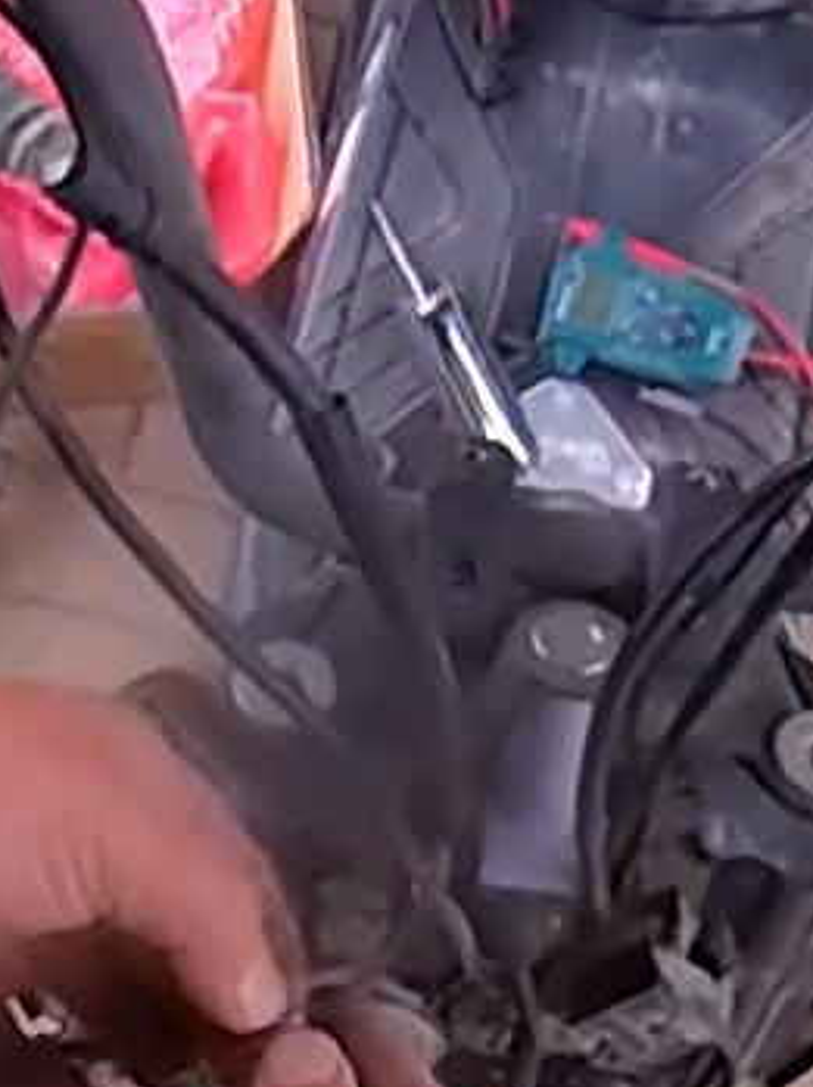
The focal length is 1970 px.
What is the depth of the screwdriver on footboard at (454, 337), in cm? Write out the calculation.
Edges: (385, 208), (517, 470)
Real size ~ 17.0 cm
Size in the image = sqrt((517 - 385)**2 + (470 - 208)**2) = 293 px
Distance = focal length * real size / size in the image = 1970 * 17.0 / 293 = 114.3 cm
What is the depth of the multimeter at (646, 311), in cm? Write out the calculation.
Edges: (542, 295), (757, 334)
Real size ~ 12.4 cm
Size in the image = sqrt((757 - 542)**2 + (334 - 295)**2) = 219 px
Distance = focal length * real size / size in the image = 1970 * 12.4 / 219 = 111.5 cm
